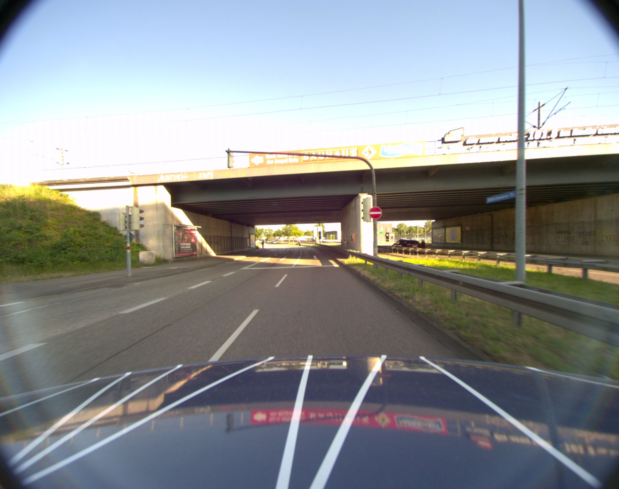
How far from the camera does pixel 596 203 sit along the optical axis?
1751 cm

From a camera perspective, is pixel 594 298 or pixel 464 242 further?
pixel 464 242

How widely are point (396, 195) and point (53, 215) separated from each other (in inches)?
983

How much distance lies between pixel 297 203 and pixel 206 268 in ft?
31.7

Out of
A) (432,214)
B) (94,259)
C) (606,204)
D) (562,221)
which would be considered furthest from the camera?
(432,214)

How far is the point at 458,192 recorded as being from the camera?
1657 cm

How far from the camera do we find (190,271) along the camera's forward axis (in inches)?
546

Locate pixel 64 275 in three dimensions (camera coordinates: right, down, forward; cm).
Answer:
(-1284, 147, 1134)

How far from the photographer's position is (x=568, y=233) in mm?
19468

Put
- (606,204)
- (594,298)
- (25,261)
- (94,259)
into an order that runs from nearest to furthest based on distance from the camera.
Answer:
(594,298), (25,261), (94,259), (606,204)

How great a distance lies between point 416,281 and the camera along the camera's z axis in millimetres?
5005

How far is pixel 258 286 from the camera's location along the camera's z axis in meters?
8.68

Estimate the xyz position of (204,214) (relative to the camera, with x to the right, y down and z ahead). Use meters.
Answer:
(-11.94, -3.63, 24.31)

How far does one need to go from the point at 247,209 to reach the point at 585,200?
99.0 ft

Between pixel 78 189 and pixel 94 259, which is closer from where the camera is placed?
pixel 94 259

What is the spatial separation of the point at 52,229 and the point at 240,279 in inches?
553

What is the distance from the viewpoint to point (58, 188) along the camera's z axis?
1762cm

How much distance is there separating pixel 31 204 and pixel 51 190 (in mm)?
3137

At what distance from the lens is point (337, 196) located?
55.6 ft

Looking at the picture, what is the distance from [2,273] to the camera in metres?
10.3

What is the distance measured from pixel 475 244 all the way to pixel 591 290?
30006 mm

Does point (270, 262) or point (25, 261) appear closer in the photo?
point (25, 261)

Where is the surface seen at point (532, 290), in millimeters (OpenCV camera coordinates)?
(5392, 1059, 5273)
